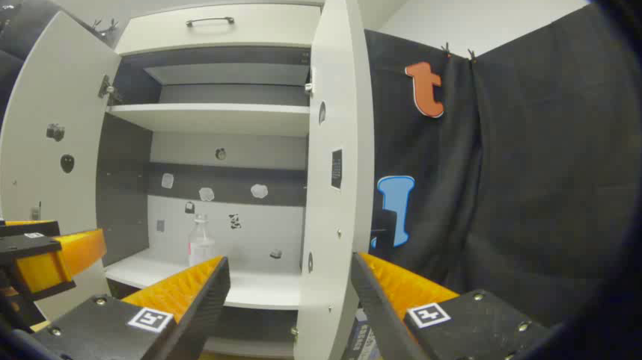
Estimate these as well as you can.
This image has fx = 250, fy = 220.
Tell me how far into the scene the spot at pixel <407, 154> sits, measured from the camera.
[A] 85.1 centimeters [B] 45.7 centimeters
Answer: [A] 85.1 centimeters
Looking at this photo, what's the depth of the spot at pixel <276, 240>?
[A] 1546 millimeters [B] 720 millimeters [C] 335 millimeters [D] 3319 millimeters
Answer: [B] 720 millimeters
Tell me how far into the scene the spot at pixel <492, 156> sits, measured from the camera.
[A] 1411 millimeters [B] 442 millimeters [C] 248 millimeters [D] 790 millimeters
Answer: [D] 790 millimeters
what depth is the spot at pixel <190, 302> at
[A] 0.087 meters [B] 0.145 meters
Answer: [A] 0.087 meters
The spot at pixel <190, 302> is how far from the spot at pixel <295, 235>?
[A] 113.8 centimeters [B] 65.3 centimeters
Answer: [B] 65.3 centimeters
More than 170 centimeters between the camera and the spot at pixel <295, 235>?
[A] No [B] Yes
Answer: [A] No
